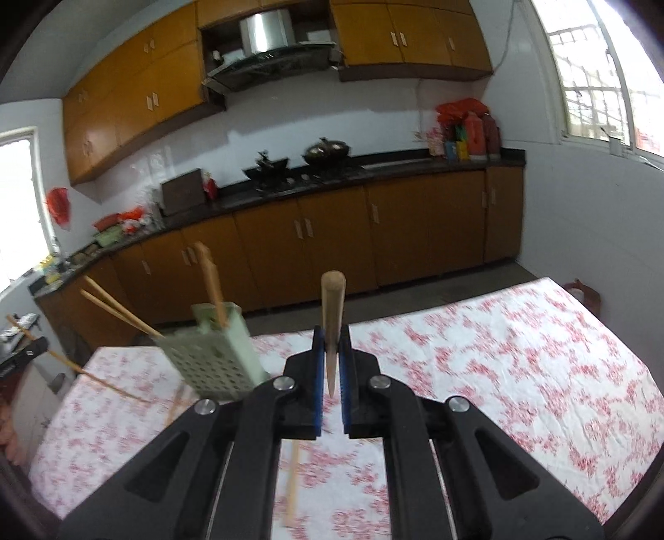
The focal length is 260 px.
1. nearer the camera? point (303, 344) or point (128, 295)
Point (303, 344).
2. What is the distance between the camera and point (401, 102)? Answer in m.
1.57 m.
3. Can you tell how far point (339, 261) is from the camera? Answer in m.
1.50 m.
